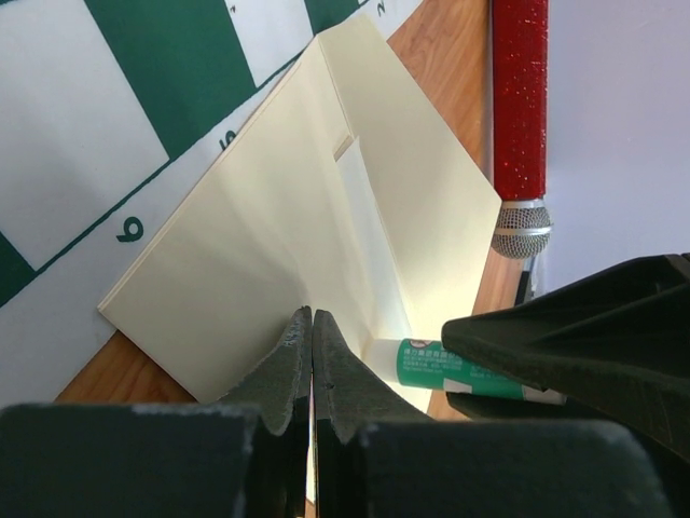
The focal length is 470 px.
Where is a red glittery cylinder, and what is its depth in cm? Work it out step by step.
Pixel: (528, 166)
Edge pixels: (494, 100), (546, 100)
Size in the image = 546 - 494 = 52 px
Physical size: about 3.8 cm
Depth = focal length * physical size / size in the image = 470 * 3.8 / 52 = 34.3 cm
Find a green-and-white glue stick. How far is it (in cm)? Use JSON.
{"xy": [411, 362], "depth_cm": 18.5}
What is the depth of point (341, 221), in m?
0.171
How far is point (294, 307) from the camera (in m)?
0.148
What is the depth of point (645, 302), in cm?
14.0
